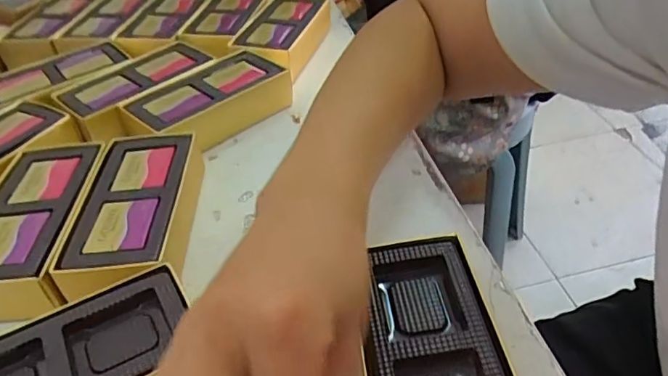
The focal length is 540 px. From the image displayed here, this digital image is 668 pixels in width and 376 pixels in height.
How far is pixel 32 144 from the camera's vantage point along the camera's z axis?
348 millimetres

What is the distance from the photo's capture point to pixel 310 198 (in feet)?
0.702

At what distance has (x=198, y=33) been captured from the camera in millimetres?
470

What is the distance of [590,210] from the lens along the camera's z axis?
1336 millimetres

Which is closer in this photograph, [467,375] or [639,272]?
[467,375]

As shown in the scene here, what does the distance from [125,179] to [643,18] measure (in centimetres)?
28.4

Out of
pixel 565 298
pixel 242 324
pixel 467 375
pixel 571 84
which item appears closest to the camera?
pixel 242 324

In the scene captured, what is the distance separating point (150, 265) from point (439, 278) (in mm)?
139

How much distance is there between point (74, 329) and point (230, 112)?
0.622ft

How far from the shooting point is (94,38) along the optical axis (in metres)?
0.479

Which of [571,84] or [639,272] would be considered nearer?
[571,84]

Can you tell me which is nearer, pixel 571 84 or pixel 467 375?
pixel 467 375

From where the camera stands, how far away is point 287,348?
0.155 meters

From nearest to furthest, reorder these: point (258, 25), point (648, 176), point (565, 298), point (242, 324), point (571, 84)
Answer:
1. point (242, 324)
2. point (571, 84)
3. point (258, 25)
4. point (565, 298)
5. point (648, 176)

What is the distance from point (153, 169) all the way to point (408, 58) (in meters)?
0.167

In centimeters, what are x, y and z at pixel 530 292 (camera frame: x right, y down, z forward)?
(43.4, 23.2, 118.8)

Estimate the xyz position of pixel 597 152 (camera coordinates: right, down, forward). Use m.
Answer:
(0.698, -0.095, 1.422)

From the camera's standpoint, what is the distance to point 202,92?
38.9 centimetres

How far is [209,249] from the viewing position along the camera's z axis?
0.311 m

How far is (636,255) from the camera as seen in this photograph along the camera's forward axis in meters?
1.200

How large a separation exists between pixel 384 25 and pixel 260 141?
120mm

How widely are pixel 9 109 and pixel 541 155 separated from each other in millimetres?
1307

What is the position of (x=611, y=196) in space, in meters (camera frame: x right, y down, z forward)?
(0.698, 0.021, 1.351)
